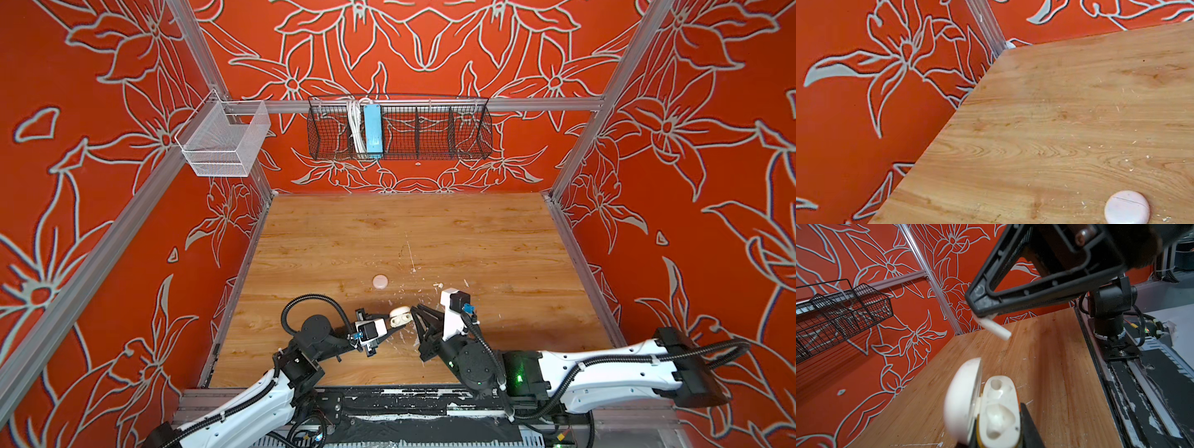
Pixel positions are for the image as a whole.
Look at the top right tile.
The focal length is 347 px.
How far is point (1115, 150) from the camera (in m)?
0.49
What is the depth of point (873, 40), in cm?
70.4
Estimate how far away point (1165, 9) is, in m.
0.69
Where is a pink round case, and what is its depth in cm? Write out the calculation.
Position in the image: (1126, 212)
Endpoints: (1104, 212), (1150, 212)
Size in the image = 1150 - 1104 = 46 px
True size ≈ 5.0 cm
Depth = focal length * true size / size in the image = 347 * 5.0 / 46 = 37.7 cm
